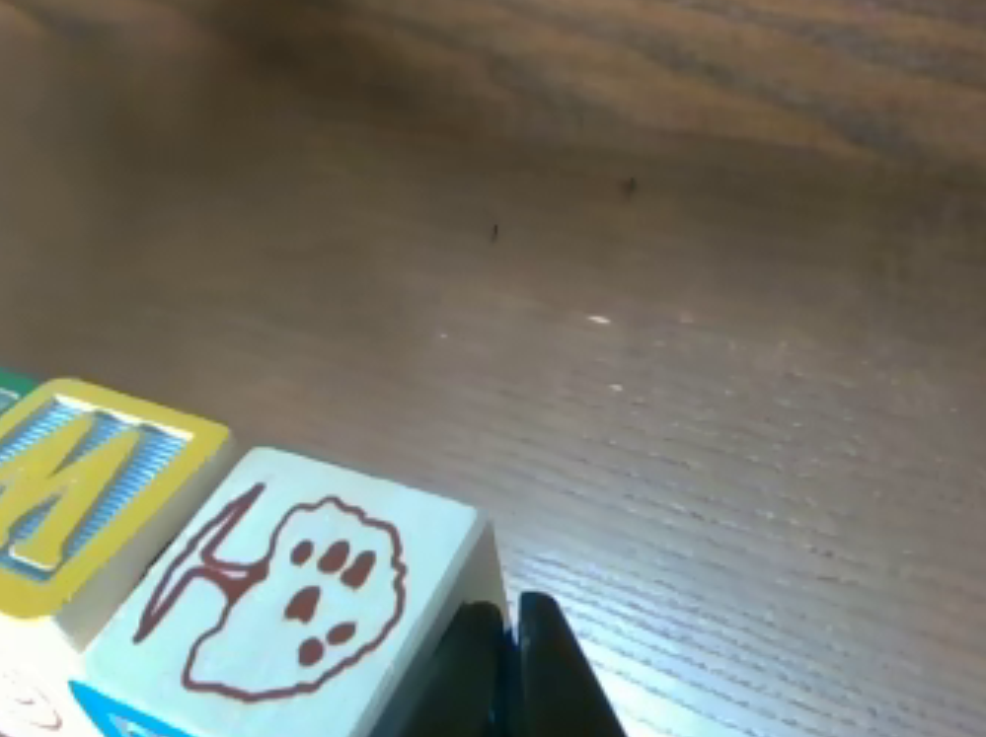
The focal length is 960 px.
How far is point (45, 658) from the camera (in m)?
0.094
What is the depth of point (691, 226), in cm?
23.8
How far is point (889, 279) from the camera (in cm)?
22.0
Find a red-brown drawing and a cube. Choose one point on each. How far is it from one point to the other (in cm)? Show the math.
Red-brown drawing: at (315, 599), depth ~ 9.1 cm
Cube: at (31, 525), depth ~ 10.2 cm
Gap across the image ~ 3.3 cm
Depth gap = 10.2 - 9.1 = 1.1 cm
Total distance = sqrt(gap across the image**2 + depth gap**2) = sqrt(3.3**2 + 1.1**2) = 3.5 cm
